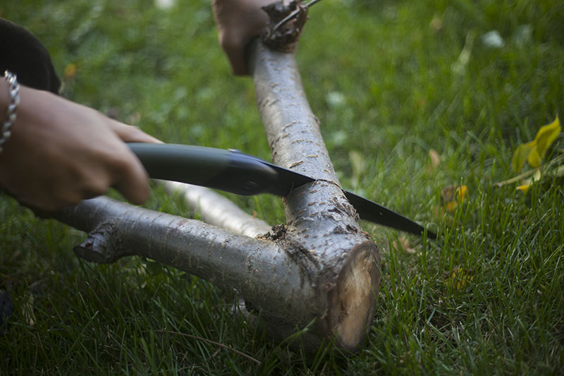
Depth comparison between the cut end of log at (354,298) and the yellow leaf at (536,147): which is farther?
The yellow leaf.

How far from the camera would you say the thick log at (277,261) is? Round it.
Its depth is about 0.43 meters.

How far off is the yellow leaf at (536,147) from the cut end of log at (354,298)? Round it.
I'd say 0.27 meters.

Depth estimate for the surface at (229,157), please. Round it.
Its depth is about 0.42 meters.

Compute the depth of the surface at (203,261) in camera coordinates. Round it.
About 0.46 meters.

